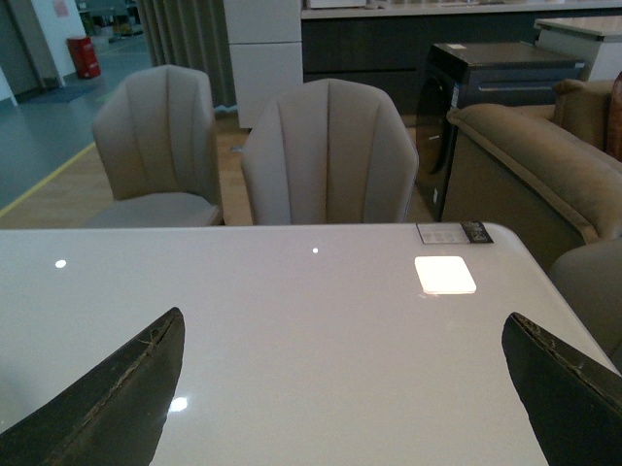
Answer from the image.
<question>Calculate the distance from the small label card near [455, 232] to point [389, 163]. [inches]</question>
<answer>approx. 11.4 in</answer>
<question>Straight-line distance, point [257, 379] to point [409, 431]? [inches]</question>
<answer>approx. 7.7 in</answer>
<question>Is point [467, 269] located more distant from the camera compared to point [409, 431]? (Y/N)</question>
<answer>Y</answer>
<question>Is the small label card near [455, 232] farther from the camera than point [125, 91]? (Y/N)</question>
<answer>N</answer>
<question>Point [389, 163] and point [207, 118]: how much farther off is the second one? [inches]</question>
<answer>approx. 12.9 in</answer>
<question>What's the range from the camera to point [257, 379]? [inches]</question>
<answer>approx. 19.7 in</answer>
